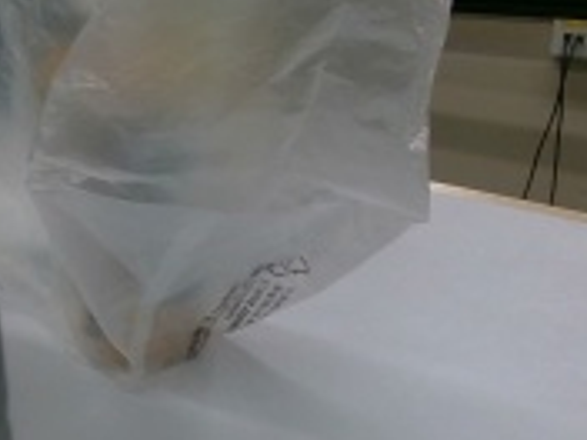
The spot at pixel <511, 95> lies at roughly 164.4 centimeters from the camera.
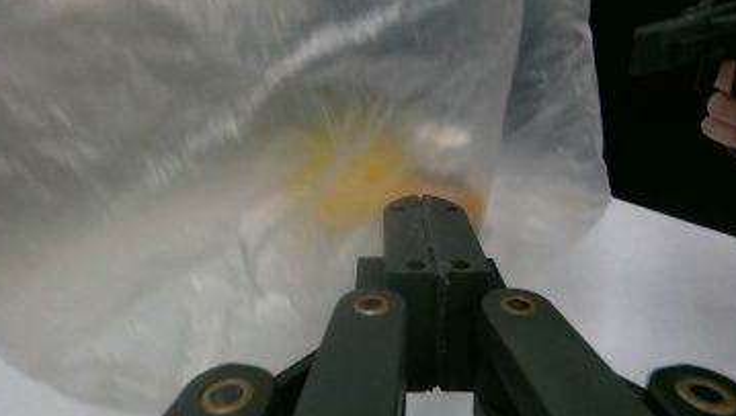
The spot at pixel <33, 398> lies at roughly 27.2 centimeters from the camera.
